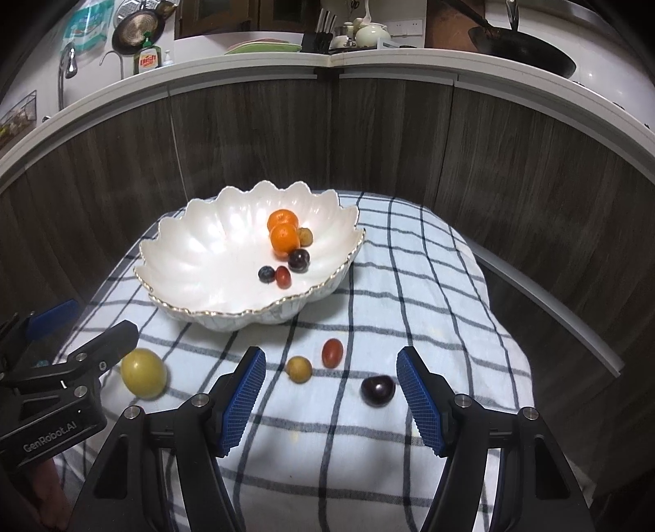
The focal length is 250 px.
How wide is the small yellow fruit @ (298, 369) where the fingers would close on it?
Answer:
roughly 2.2 cm
please estimate depth for the cloth @ (372, 334)
Answer:
roughly 24.9 cm
Which of the small yellow-brown fruit @ (305, 236) and the small yellow fruit @ (298, 369) is the camera farther from?
Answer:
the small yellow-brown fruit
